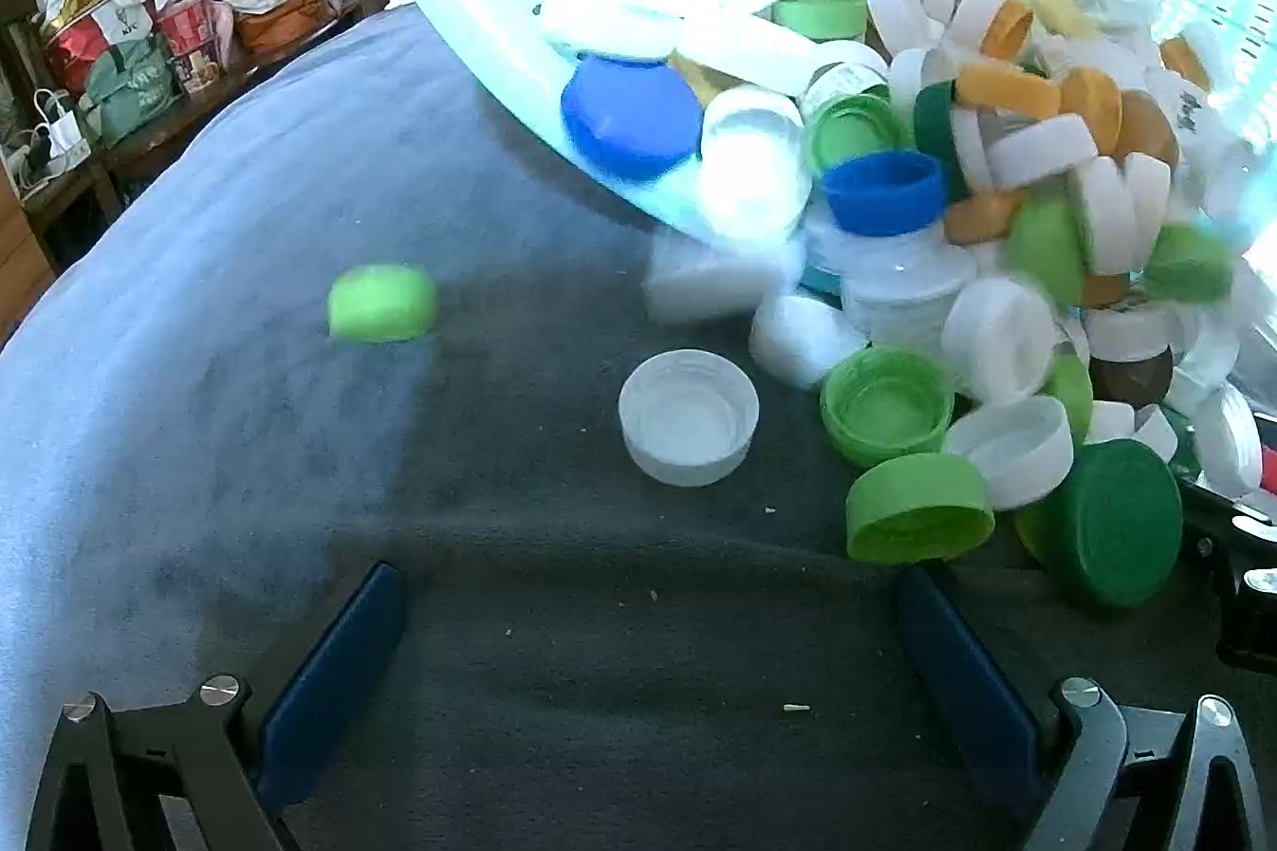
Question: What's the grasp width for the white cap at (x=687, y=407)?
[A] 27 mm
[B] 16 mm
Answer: [A] 27 mm

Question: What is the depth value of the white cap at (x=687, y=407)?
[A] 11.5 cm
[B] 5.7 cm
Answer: [A] 11.5 cm

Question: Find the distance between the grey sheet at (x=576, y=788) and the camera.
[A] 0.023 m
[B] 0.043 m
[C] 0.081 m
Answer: [C] 0.081 m

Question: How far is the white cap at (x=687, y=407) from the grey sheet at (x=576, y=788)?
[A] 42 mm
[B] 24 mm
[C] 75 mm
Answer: [C] 75 mm

